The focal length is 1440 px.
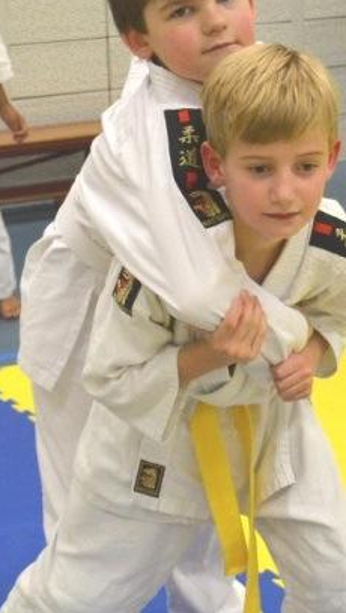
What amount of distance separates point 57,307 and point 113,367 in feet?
1.21

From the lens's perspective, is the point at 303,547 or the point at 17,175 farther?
the point at 17,175

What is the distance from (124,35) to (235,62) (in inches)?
16.0

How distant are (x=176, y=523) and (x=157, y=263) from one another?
0.50 metres

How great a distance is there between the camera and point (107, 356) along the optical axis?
2319 millimetres

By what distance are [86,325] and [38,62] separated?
18.8 feet

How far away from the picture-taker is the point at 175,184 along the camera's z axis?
223cm

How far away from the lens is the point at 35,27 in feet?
26.5

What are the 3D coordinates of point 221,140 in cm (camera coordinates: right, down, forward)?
(7, -25, 216)

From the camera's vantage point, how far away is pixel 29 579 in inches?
101

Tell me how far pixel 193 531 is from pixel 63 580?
0.24m

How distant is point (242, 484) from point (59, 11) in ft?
19.9

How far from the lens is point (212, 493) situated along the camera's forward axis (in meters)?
2.39

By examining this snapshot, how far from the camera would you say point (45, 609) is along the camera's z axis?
2.50 metres

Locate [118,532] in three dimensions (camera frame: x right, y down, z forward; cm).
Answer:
(-9, 39, 245)

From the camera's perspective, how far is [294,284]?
2.31 m

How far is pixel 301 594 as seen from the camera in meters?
2.43

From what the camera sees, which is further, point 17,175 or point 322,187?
point 17,175

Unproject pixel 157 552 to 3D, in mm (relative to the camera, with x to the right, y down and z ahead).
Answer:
(-27, 422, 2472)

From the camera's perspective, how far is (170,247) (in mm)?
2188

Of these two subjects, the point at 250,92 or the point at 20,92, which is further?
the point at 20,92

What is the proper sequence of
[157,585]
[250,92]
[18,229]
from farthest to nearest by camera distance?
1. [18,229]
2. [157,585]
3. [250,92]

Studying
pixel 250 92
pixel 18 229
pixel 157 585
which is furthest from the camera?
pixel 18 229
